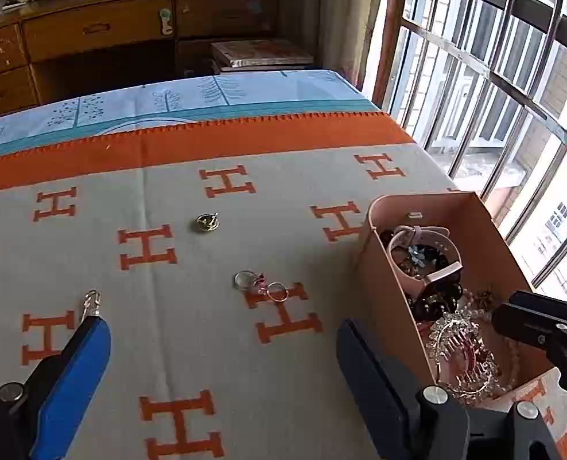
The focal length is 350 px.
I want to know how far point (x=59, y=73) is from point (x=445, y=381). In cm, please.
139.9 cm
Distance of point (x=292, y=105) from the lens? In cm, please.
46.6 cm
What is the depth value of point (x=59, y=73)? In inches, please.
39.8 in
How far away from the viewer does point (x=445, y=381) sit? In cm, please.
21.9 cm
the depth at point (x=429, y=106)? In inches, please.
35.7 in
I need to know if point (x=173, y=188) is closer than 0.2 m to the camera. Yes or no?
No
